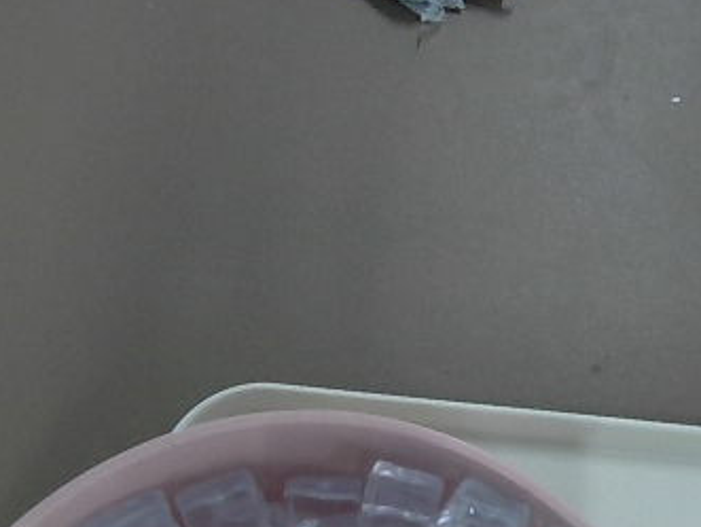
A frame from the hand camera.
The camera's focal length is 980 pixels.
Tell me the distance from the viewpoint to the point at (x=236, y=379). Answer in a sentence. From the look of it, the point at (x=236, y=379) is 36.2 cm from the camera.
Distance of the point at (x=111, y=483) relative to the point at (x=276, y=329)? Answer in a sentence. Measured in 3D, the distance from the point at (x=276, y=329) to the point at (x=111, y=483) is 12.5 cm.
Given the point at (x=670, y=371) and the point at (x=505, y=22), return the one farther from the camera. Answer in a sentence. Of the point at (x=670, y=371) and the point at (x=505, y=22), the one farther from the camera is the point at (x=505, y=22).
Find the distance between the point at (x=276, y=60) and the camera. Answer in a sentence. Relative to the camera, the point at (x=276, y=60) sits at a depth of 41.8 cm.
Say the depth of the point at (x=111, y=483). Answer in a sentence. Looking through the camera, the point at (x=111, y=483) is about 25.2 cm away.
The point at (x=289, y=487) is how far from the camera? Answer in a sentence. In this image, the depth of the point at (x=289, y=487) is roughly 27.4 cm.
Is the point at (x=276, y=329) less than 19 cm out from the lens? no
